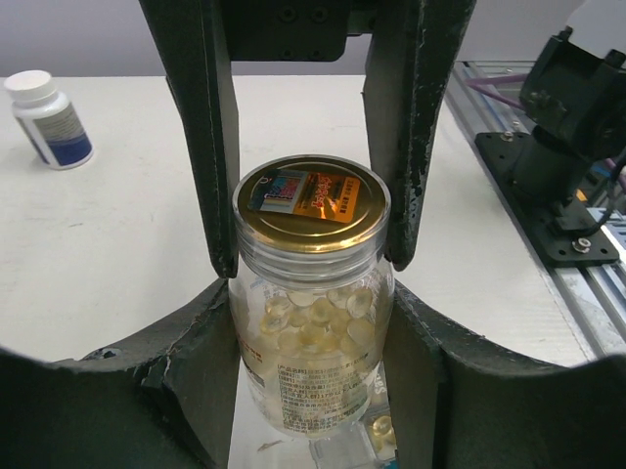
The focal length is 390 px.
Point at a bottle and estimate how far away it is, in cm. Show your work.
Location: (46, 116)
Endpoints: (25, 132), (71, 105)
Apparent span = sqrt((71 - 25)^2 + (132 - 105)^2) = 53 px
Real span ≈ 5.0 cm
Distance = focal length * real span / apparent span = 390 * 5.0 / 53 = 36.8 cm
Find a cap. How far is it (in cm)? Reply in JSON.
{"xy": [31, 85], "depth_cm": 34.6}
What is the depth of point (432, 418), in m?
0.08
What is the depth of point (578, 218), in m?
0.36
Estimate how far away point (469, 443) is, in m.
0.06
